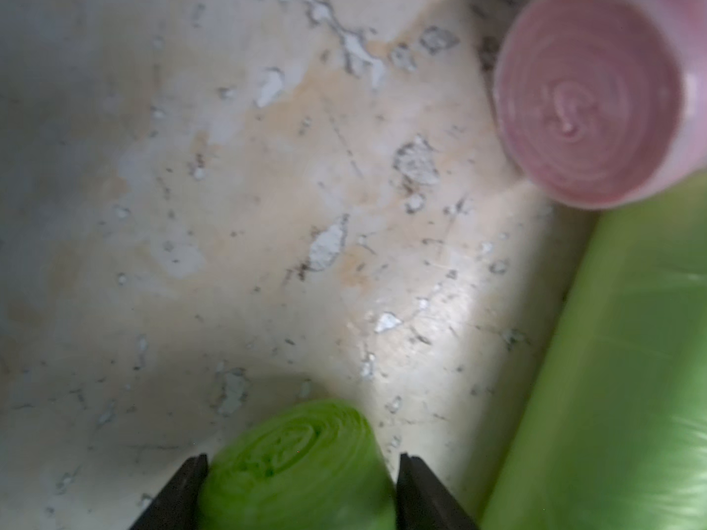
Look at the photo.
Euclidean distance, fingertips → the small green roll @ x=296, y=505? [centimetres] 2.2
